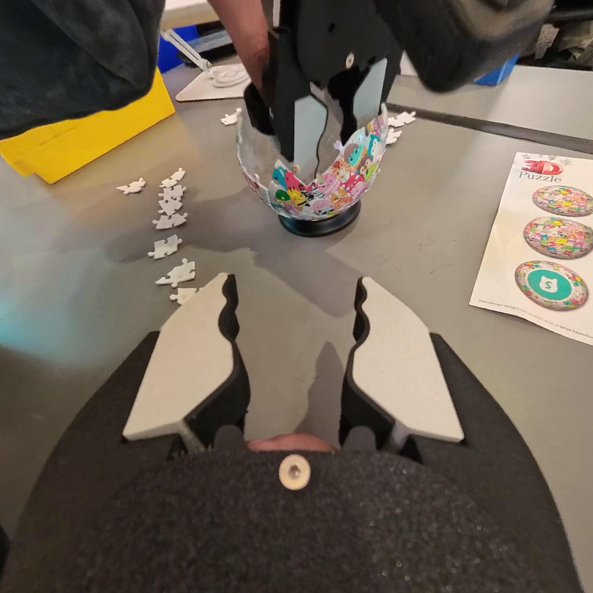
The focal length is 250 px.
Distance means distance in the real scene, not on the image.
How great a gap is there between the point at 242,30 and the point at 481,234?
0.23 m

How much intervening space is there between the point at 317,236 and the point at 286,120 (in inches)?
4.50

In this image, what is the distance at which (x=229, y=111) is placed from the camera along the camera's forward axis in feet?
1.54

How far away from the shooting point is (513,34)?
81 millimetres

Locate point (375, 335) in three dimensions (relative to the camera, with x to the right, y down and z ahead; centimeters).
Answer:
(2.7, 1.4, 8.7)

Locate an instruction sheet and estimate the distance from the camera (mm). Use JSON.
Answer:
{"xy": [550, 244], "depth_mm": 207}

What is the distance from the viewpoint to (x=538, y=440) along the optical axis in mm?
144

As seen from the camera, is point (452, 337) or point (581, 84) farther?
point (581, 84)

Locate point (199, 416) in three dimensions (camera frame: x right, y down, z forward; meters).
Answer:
(-0.024, 0.030, 0.063)

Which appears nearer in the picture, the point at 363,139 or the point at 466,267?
the point at 363,139

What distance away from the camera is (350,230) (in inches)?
10.13

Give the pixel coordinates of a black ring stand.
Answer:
(319, 225)

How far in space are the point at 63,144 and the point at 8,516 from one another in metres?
0.50

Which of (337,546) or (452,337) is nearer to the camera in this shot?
(337,546)

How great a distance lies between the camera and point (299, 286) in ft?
0.76

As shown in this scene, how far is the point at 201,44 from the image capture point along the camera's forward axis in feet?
2.06

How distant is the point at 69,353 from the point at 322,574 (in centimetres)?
29.6

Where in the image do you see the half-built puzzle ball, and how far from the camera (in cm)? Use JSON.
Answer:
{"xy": [322, 191], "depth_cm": 19.6}

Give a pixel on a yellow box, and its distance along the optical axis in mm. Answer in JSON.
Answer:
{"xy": [88, 136], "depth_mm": 434}

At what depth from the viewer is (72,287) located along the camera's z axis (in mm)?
288

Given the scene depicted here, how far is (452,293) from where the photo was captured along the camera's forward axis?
201 mm
